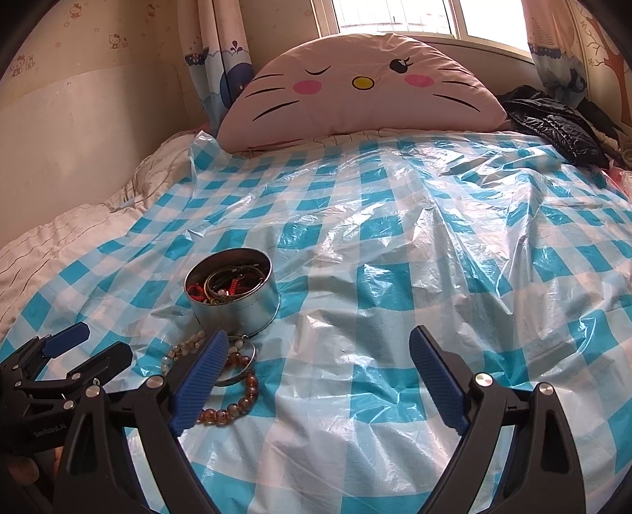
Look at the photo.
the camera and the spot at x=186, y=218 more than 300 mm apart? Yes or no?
yes
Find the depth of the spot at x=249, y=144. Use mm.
852
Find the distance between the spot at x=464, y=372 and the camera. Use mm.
70
